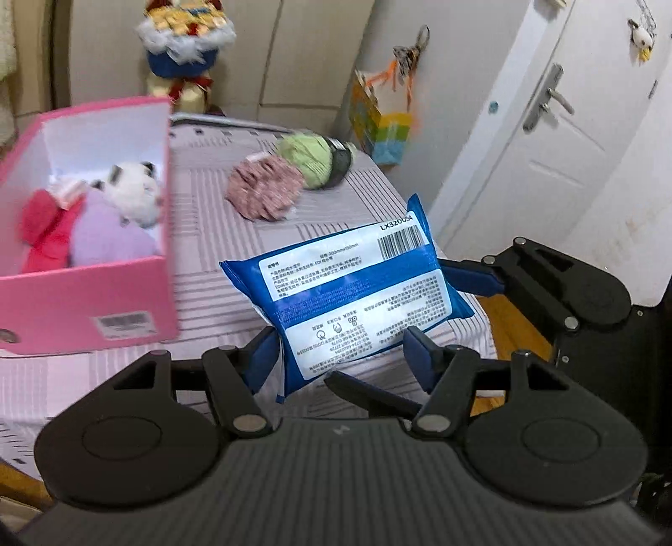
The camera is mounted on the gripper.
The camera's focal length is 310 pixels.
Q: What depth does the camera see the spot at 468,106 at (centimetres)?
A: 68.6 centimetres
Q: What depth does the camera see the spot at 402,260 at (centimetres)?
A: 16.8 centimetres
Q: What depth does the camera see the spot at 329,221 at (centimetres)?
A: 43.3 centimetres
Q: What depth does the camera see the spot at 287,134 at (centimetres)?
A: 61.6 centimetres
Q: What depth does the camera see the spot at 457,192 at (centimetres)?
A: 84.3 centimetres
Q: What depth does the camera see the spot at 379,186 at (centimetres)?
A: 55.2 centimetres
